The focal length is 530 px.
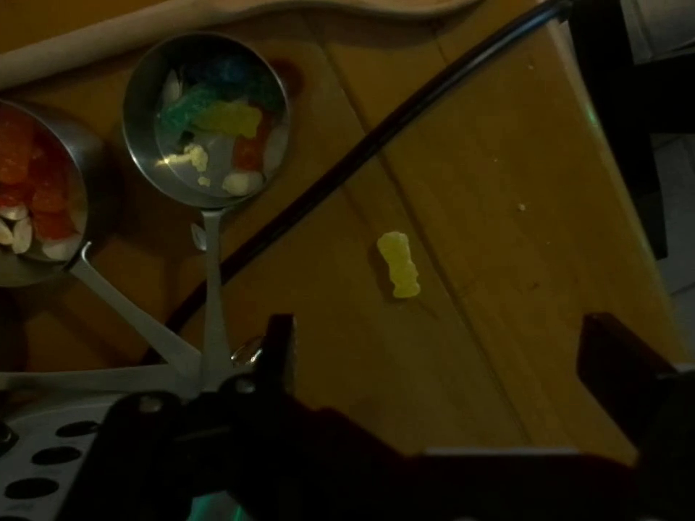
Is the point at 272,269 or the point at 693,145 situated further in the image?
the point at 693,145

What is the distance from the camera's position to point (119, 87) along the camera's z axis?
8.38 inches

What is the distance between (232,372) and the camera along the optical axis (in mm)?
203

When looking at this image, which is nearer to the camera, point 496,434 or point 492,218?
point 492,218

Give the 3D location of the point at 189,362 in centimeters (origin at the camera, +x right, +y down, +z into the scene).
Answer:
(-6.2, 4.0, 20.6)

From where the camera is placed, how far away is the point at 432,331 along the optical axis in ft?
0.77

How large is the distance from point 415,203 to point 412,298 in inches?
1.63

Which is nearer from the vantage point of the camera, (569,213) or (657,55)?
(569,213)

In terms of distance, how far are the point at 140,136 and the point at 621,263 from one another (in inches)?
7.90

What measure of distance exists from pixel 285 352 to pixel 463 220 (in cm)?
11.8

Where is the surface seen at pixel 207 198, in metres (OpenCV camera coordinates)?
(-0.055, -0.024, 0.208)

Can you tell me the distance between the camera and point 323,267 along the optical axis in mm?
230

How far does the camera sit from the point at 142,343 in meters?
0.24

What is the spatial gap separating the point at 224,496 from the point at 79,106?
0.16 meters

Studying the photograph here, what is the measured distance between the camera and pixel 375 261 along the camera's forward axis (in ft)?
0.75

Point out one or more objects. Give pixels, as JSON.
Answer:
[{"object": "black cord", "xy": [337, 174]}]

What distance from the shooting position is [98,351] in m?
0.24

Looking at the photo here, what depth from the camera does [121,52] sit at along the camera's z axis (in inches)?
8.09
